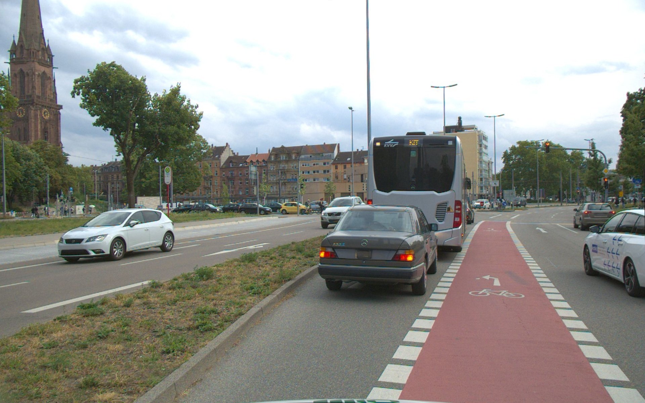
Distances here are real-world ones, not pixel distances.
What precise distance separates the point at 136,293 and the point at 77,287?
7.87 feet

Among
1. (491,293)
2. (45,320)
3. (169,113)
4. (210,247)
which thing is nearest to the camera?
(45,320)

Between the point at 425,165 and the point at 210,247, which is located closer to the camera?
the point at 425,165

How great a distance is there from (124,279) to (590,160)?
48.7 metres

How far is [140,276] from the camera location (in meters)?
11.7

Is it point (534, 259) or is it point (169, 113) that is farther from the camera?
point (169, 113)

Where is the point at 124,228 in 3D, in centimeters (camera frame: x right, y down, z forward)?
(-617, 88, 1645)

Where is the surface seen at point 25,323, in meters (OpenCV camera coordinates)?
(-3.96, 1.57, 7.10)

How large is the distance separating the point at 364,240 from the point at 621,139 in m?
26.1

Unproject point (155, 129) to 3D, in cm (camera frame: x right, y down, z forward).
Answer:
(-1248, -476, 3936)

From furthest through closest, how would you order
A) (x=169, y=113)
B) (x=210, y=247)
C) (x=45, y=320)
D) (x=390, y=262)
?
(x=169, y=113)
(x=210, y=247)
(x=390, y=262)
(x=45, y=320)

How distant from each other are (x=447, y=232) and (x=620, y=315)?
263 inches

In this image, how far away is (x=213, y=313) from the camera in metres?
6.87

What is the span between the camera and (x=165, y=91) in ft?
136

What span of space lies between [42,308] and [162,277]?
3152 mm

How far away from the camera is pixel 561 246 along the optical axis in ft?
62.0

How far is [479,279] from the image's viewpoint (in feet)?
35.7

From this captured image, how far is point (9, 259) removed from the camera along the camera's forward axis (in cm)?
1787

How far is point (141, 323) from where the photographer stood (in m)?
6.38

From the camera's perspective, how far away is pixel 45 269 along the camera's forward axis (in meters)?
14.3

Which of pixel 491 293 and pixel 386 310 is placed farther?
pixel 491 293

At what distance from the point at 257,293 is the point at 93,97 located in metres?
36.0

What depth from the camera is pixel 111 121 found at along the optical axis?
38.2 meters
